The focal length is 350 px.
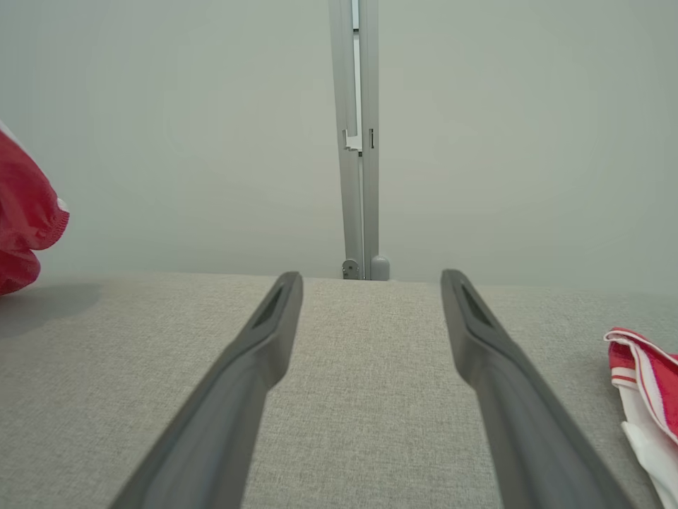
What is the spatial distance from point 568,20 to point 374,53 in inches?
10.62

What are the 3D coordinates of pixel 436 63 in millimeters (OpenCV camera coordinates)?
(144, -282, 504)

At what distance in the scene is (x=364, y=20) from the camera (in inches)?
19.54

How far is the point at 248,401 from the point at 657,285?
0.76 meters

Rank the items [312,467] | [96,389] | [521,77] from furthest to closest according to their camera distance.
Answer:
[521,77] > [96,389] > [312,467]

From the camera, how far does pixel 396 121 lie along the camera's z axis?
55.2 cm

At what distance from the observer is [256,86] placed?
56.0cm

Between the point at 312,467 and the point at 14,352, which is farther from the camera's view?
the point at 14,352

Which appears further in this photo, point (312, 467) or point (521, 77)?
point (521, 77)

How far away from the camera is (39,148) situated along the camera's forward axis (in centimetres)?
68.9

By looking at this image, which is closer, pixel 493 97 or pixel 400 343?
pixel 400 343

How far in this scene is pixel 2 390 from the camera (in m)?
0.29

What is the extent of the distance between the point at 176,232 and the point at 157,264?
0.10m

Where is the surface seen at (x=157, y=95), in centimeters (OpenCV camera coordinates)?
(-30.7, -26.9, 59.8)

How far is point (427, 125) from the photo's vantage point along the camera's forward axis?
1.784 feet

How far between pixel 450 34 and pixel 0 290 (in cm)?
65.7

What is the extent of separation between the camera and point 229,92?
571 millimetres

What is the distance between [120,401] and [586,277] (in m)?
0.69

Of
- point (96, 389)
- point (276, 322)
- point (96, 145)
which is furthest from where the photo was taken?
point (96, 145)

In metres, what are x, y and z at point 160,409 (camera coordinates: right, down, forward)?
(-0.131, 0.115, 0.261)

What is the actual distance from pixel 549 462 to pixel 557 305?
1.175ft

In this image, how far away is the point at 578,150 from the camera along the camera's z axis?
0.51m

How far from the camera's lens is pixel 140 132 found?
632 mm
